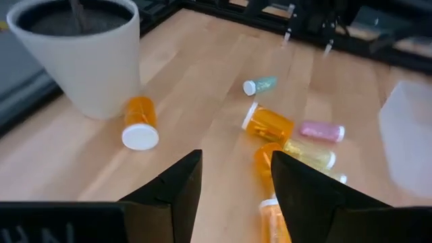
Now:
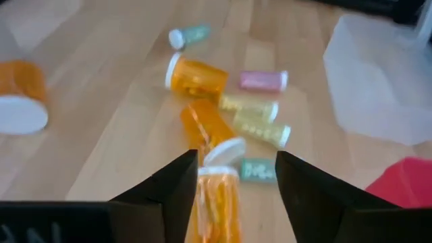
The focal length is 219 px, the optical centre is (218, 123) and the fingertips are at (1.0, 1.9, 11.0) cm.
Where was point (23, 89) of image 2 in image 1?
[147, 118]
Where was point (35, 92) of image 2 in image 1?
[152, 121]
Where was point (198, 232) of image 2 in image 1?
out of view
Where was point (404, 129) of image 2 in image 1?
out of view
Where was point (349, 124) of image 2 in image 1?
[403, 180]
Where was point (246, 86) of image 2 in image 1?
[306, 133]
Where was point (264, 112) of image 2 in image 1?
[323, 159]
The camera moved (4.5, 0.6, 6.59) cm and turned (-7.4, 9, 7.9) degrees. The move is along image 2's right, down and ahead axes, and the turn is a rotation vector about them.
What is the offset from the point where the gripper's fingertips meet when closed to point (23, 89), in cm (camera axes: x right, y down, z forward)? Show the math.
In image 1: (147, 118)
Lens distortion: small
Without the rotation = (147, 118) rotated by (7.4, -9, -7.9) degrees = (104, 101)
Parallax in x = 104 − 23 = 81 px
Pixels from centre = 104 − 218 = -114 px
Depth = (focal length × move right − pixels from centre × move ahead) / parallax = (219 × 4.5 − (-114) × 6.59) / 81 = (985.5 − (-751.26)) / 81 = 1736.76 / 81 = 21.4 cm
Right of the camera ≈ -19.2 cm
Down from the camera ≈ -3.4 cm
From the fingertips = (right, down, depth) − fingertips = (-19.2, -3.4, 21.4) − (1.0, 1.9, 11.0) = (-20.2, -5.3, 10.4) cm
Would closing now pinch that exact spot? no
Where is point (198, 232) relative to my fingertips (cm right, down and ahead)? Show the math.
In image 1: out of view, so can't triangulate
Depth ≈ 16.7 cm
Right of the camera = (x − centre x) × depth / focal length = (198 − 218) × 16.7 / 219 = -1.5 cm
Down from the camera = (y − centre y) × depth / focal length = (232 − 123) × 16.7 / 219 = 8.3 cm
From the fingertips = (right, down, depth) − fingertips = (-1.5, 8.3, 16.7) − (1.0, 1.9, 11.0) = (-2.5, 6.4, 5.7) cm
Would closing now pinch that exact spot? no
